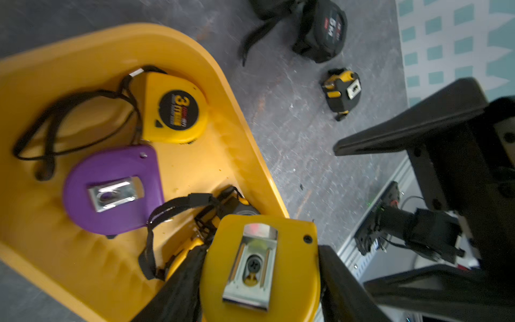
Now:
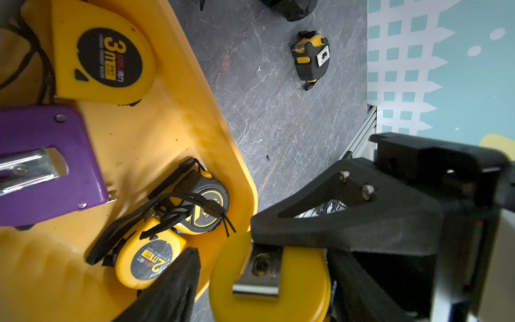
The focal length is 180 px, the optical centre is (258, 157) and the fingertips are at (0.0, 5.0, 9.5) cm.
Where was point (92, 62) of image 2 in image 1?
[166, 114]
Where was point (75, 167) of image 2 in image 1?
[148, 191]
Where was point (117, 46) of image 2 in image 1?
[183, 101]
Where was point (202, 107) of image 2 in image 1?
[241, 142]
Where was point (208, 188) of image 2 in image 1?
[245, 213]
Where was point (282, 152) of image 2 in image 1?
[315, 181]
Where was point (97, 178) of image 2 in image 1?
[161, 200]
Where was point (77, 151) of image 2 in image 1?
[150, 179]
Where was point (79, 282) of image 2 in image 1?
[139, 290]
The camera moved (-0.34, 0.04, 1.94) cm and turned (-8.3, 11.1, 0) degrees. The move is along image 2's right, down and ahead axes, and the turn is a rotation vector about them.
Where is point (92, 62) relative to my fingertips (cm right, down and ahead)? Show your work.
In image 1: (166, 114)
Lens distortion: small
Without the rotation = (166, 114) rotated by (8.3, -11.1, 0) degrees = (110, 77)
Parallax in x = 110 - 92 = 18 px
Pixels from centre = 110 - 258 = -148 px
Depth = (focal length * move right - pixels from centre * move ahead) / parallax = (180 * (-0.34) - (-148) * 1.94) / 18 = (-61.2 - (-287.12)) / 18 = 225.92 / 18 = 12.6 cm
Right of the camera ≈ -11.7 cm
Down from the camera ≈ -6.2 cm
From the fingertips = (right, down, depth) - fingertips = (-11.7, -6.2, 12.6) - (0.0, 5.0, 9.5) = (-11.7, -11.2, 3.1) cm
Would closing now pinch that exact spot? no
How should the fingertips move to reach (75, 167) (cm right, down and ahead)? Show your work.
In image 1: (148, 191)
Lens distortion: small
Without the rotation = (148, 191) rotated by (8.3, -11.1, 0) degrees = (96, 168)
Parallax in x = 96 - 75 = 21 px
Pixels from centre = 96 - 258 = -162 px
Depth = (focal length * move right - pixels from centre * move ahead) / parallax = (180 * (-0.34) - (-162) * 1.94) / 21 = (-61.2 - (-314.28)) / 21 = 253.08 / 21 = 12.1 cm
Right of the camera = (x - centre x) * depth / focal length = (75 - 258) * 12.1 / 180 = -12.3 cm
Down from the camera = (y - centre y) * depth / focal length = (167 - 157) * 12.1 / 180 = 0.7 cm
From the fingertips = (right, down, depth) - fingertips = (-12.3, 0.7, 12.1) - (0.0, 5.0, 9.5) = (-12.3, -4.3, 2.6) cm
Would closing now pinch that exact spot? no
